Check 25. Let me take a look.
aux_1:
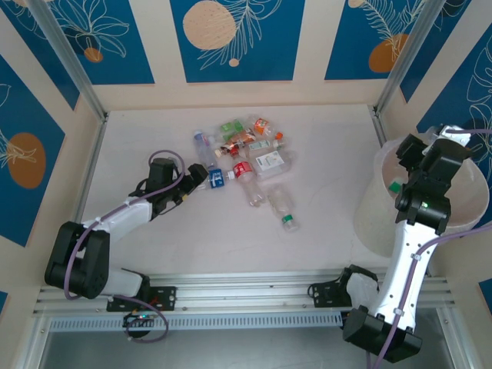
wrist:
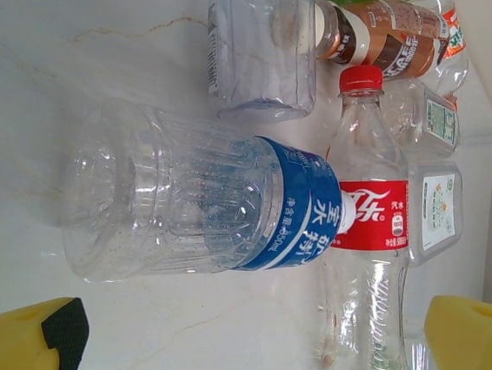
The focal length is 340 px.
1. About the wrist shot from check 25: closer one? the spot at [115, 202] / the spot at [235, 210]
The spot at [115, 202].
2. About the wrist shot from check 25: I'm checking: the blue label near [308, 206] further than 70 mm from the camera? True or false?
True.
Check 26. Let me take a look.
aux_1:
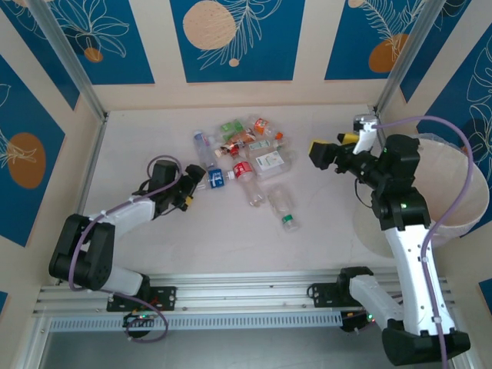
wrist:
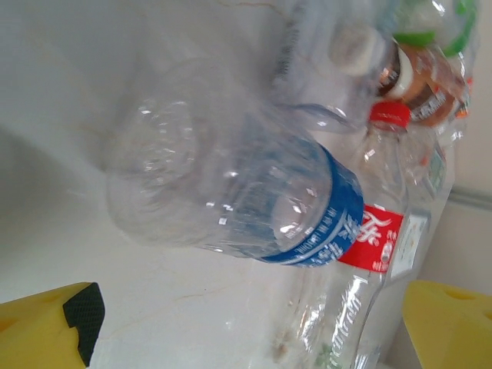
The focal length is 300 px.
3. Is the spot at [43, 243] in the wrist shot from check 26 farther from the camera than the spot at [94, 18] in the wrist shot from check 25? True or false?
False.
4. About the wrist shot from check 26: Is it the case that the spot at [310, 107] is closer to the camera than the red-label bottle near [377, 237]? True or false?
True.
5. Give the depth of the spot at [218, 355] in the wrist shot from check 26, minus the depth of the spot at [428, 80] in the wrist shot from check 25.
-144 mm.
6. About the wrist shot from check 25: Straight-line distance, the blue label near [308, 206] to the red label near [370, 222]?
86 mm.
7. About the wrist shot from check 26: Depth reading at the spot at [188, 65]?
135 mm.
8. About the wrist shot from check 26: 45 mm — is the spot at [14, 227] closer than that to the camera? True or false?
False.
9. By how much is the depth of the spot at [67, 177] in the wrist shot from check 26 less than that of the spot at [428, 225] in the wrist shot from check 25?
179 mm.
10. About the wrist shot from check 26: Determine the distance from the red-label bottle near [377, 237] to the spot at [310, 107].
113 mm.
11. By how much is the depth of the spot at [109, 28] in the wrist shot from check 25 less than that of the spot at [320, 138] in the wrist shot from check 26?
75 mm.
